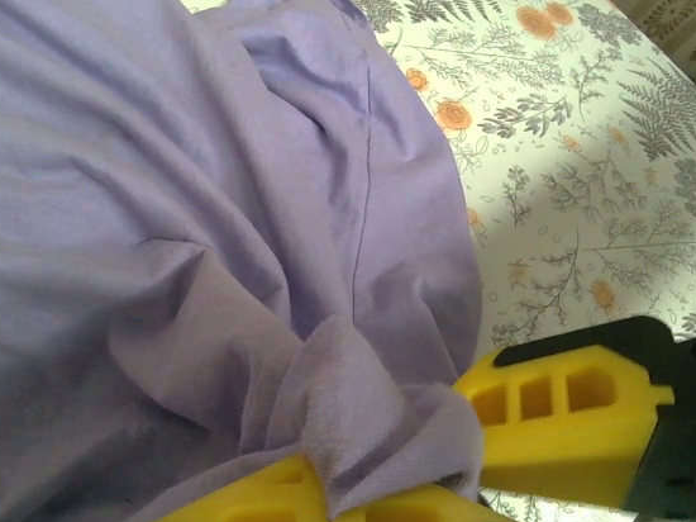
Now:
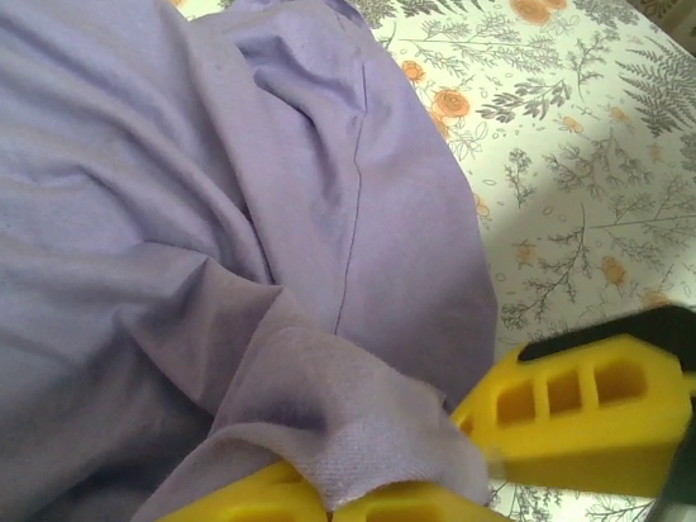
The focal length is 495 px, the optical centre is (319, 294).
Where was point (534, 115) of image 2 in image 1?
[535, 132]
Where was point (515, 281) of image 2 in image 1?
[507, 302]
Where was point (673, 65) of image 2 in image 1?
[672, 88]
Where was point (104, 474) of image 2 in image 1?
[83, 487]
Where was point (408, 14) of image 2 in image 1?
[414, 20]
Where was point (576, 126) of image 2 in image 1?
[575, 145]
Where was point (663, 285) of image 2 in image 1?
[650, 311]
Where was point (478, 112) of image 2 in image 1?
[480, 125]
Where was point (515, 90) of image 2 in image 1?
[517, 105]
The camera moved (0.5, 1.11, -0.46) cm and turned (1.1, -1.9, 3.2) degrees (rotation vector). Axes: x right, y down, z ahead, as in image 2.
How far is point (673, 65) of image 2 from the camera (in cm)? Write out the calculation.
In image 1: (672, 88)
Lens distortion: small
With the camera's turn undone = (672, 88) rotated by (-1.1, 1.9, -3.2) degrees = (682, 74)
Disparity in x = 682 - 673 = 9 px, too small to triangulate
Estimated depth ≈ 46.7 cm
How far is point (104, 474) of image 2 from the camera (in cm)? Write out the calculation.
In image 1: (83, 487)
Lens distortion: small
With the camera's turn undone = (83, 487) rotated by (-1.1, 1.9, -3.2) degrees = (112, 507)
Disparity in y = 507 - 474 = 33 px
Pixels from centre = 507 - 294 = 213 px
Depth = (focal length * move down - pixels from centre * move ahead) / disparity = (495 * 1.11 - 213 * (-0.46)) / 33 = (549.45 - (-97.98)) / 33 = 647.43 / 33 = 19.6 cm
